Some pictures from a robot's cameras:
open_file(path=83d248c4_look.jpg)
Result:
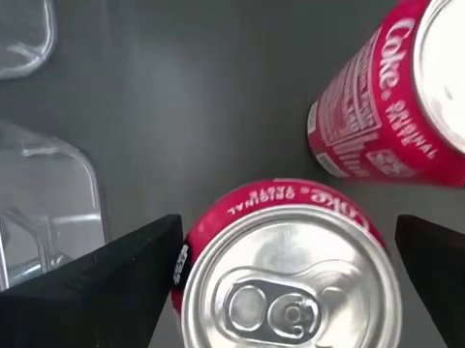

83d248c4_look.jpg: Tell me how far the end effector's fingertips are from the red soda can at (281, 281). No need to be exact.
4 cm.
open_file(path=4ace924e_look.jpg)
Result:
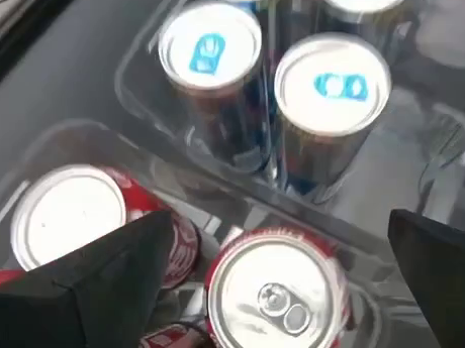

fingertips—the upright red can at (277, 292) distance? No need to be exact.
4 cm.
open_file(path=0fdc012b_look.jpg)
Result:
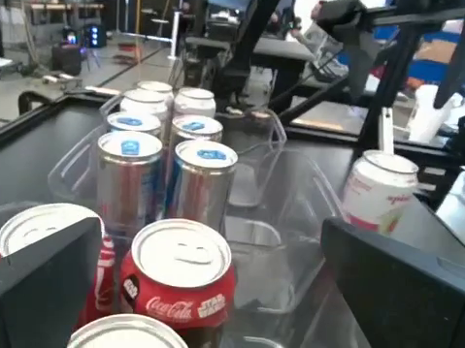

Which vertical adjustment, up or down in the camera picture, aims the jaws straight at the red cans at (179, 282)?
Down.
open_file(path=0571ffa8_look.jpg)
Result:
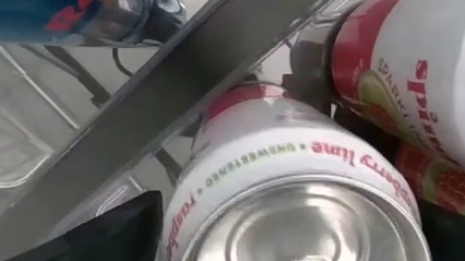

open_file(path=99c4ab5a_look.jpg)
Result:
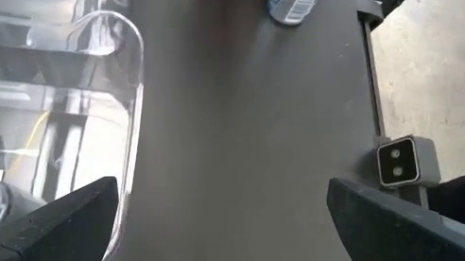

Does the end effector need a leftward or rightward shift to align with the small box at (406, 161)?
Right.
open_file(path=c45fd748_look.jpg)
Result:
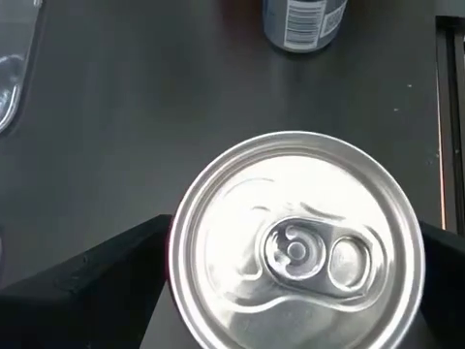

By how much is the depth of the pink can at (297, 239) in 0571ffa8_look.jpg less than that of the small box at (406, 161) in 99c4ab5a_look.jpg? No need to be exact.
21 cm.
